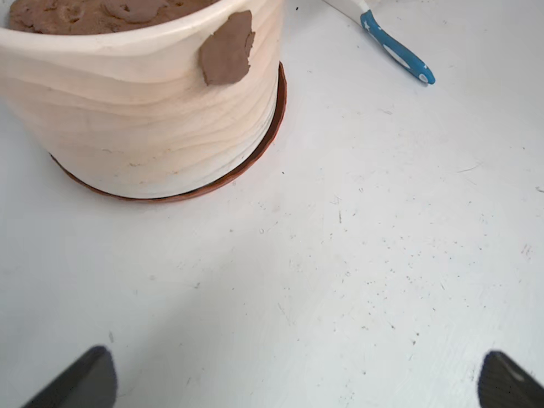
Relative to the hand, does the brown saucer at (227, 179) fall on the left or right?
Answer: Left.
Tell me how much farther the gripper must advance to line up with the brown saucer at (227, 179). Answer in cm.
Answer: Around 20.1 cm.
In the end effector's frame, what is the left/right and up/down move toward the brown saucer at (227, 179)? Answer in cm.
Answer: 5.9 cm left / 6.6 cm down.
